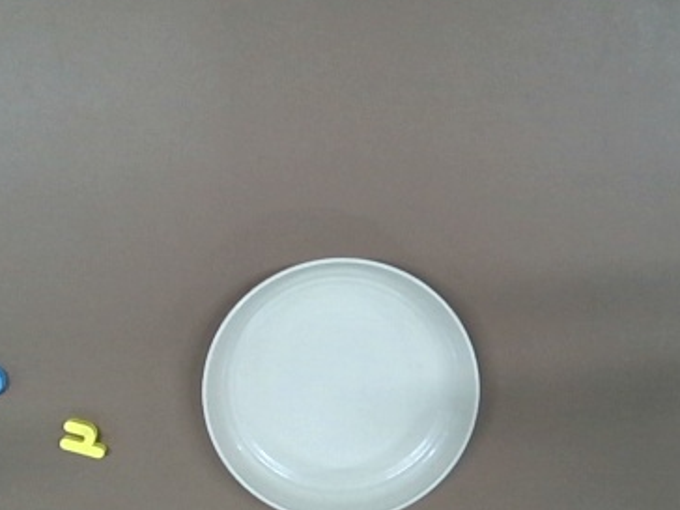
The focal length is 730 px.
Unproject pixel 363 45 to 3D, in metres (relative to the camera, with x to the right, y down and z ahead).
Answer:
(0.015, -0.142, 0.505)

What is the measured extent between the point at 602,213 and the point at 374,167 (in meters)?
0.167

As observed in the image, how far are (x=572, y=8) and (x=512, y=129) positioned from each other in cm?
8.9

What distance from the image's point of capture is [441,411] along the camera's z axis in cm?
53.2

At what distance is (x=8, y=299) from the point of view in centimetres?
51.7

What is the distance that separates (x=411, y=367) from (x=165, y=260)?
19.6 cm

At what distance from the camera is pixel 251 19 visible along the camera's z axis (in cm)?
50.0

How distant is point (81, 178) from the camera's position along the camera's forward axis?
1.668ft

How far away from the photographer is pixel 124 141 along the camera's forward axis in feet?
1.661

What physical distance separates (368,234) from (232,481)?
215 mm

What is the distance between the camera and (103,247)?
515 mm

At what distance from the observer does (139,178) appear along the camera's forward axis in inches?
20.08

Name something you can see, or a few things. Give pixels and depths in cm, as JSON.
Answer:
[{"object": "beige plate", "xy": [344, 391], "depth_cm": 53.3}]

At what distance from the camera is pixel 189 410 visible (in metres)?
0.533

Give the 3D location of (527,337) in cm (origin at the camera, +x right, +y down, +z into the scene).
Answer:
(13.8, 6.1, 53.6)
